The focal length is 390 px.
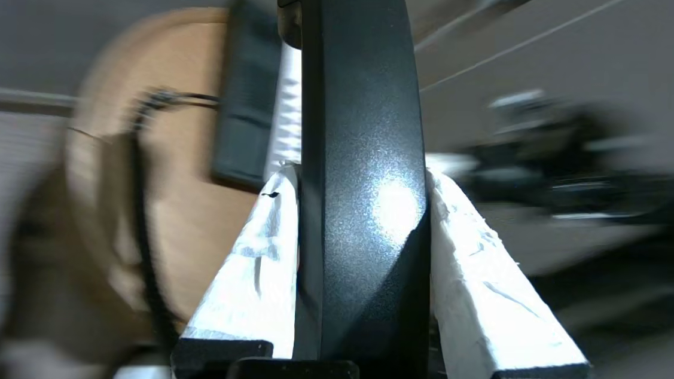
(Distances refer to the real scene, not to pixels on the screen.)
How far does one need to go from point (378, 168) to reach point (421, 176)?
0.012m

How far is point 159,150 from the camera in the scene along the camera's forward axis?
1.196 feet

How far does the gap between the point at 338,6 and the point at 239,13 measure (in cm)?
34.3

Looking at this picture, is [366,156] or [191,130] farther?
[191,130]

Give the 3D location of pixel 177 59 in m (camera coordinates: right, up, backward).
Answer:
(-0.165, 0.135, -0.399)

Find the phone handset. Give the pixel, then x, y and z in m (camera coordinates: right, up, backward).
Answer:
(359, 156), at (0.006, 0.008, -0.099)

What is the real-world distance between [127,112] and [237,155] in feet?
0.350

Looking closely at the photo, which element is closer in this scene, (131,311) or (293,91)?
(131,311)

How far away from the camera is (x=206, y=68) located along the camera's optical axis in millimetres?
418

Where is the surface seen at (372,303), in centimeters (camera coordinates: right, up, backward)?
(0.8, -2.6, -9.0)

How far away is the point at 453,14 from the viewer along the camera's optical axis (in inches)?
30.41

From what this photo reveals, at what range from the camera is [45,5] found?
0.504 metres

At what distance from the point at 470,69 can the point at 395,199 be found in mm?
1053

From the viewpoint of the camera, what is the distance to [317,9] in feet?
0.356

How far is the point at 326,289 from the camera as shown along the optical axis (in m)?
0.088

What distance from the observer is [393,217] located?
3.80 inches

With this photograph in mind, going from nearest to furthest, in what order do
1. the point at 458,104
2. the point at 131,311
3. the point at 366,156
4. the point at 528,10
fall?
the point at 366,156 → the point at 131,311 → the point at 528,10 → the point at 458,104

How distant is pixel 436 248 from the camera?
0.091 metres
